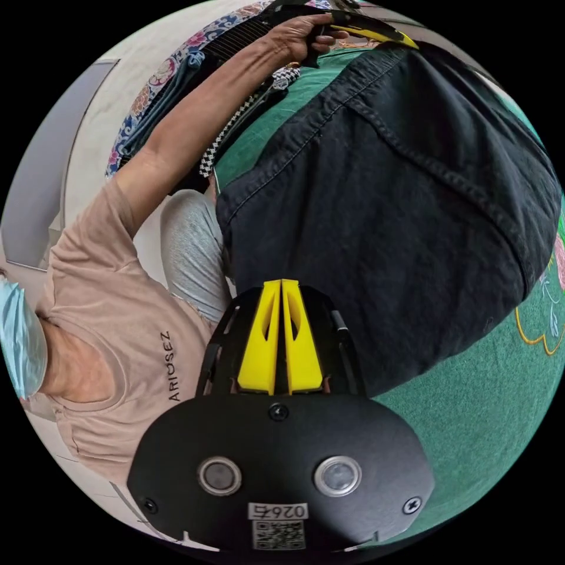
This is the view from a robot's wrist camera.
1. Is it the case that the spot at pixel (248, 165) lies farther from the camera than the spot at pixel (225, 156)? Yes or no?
no
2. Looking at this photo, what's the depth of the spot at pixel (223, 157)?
Around 0.816 m.
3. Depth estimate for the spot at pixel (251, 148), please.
Estimated at 0.677 m.
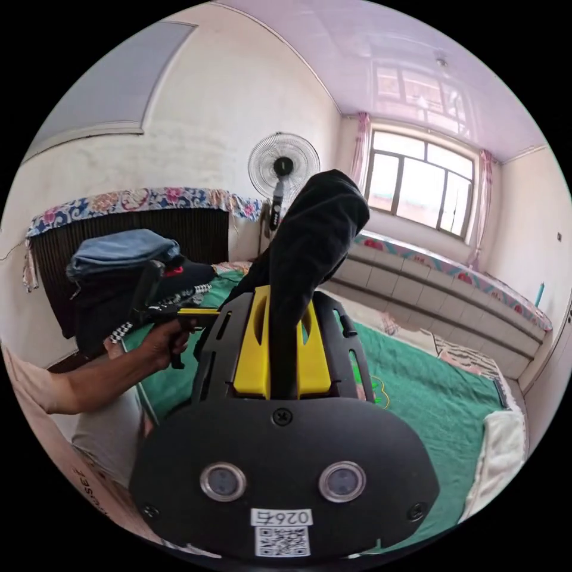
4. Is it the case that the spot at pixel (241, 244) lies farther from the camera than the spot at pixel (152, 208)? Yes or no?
yes
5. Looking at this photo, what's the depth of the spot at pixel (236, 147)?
Around 2.084 m.
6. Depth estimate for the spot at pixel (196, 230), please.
Estimated at 2.059 m.
